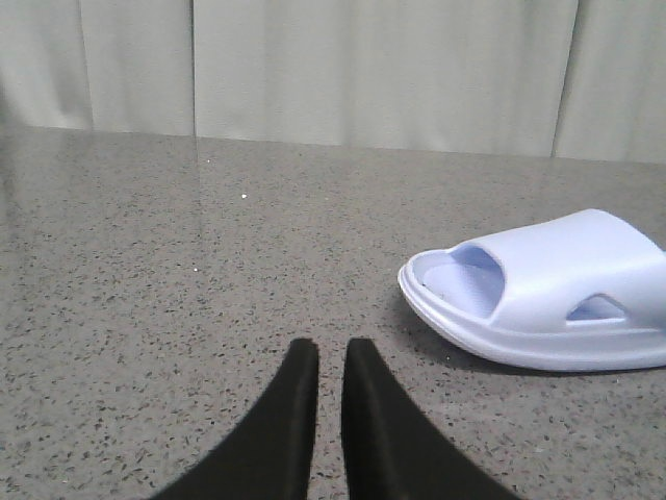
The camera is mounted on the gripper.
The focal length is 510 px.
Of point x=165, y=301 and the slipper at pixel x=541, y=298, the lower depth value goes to the slipper at pixel x=541, y=298.
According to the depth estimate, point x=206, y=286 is 30.8 cm from the camera.
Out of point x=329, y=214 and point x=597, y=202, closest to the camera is point x=329, y=214.
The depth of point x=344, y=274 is 33.2 cm.
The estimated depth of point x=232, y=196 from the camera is 44.6 cm.
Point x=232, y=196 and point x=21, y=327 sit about 21.2 cm from each other.
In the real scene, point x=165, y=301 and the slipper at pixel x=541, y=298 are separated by 19.9 cm, point to point.
